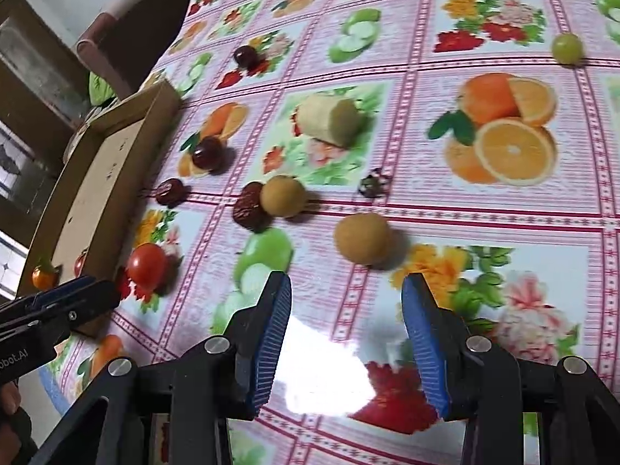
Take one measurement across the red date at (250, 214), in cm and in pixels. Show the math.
True span ≈ 3.0 cm
Edge pixels: (243, 187), (255, 232)
Apparent span = sqrt((255 - 243)^2 + (232 - 187)^2) = 47 px
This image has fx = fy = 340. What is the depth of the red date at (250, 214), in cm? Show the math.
Depth = focal length * true span / apparent span = 340 * 3.0 / 47 = 21.7 cm
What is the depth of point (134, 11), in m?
1.127
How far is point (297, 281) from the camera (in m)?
0.179
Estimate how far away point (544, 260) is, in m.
0.131
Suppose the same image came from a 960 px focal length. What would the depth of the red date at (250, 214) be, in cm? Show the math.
Depth = focal length * true span / apparent span = 960 * 3.0 / 47 = 61.3 cm
